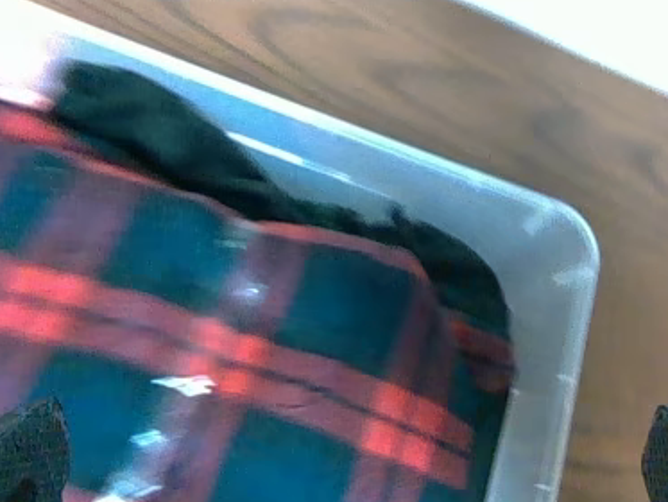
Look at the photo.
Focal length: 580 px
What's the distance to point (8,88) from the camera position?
Close to 29.3 cm.

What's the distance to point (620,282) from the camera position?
Close to 44.3 cm.

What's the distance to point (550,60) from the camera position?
Close to 50.1 cm.

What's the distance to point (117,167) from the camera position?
Close to 26.8 cm.

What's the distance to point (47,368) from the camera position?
Close to 22.3 cm.

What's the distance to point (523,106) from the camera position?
Close to 48.3 cm.

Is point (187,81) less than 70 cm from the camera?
yes

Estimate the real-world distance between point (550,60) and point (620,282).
Straight line: 20.4 cm.

